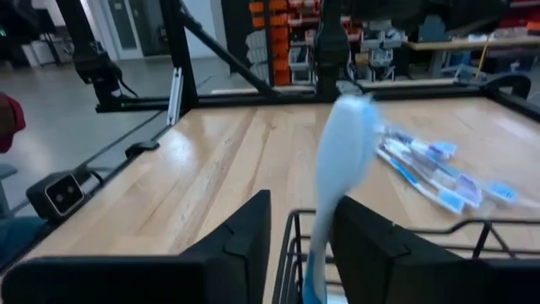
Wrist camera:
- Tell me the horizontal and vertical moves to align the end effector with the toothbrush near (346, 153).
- right 1.4 cm, up 2.5 cm
